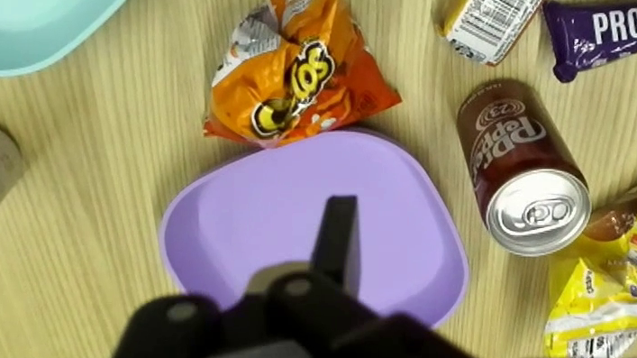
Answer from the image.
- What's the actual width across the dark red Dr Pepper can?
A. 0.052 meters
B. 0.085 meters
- A.
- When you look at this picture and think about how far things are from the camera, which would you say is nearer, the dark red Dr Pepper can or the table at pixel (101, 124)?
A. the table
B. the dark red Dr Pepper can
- B.
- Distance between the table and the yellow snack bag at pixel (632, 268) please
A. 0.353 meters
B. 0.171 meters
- A.
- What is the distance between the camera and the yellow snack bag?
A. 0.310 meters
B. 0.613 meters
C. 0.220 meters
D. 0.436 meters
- D.
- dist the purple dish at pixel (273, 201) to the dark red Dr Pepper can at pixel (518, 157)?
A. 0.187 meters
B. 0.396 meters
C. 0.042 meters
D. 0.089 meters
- A.
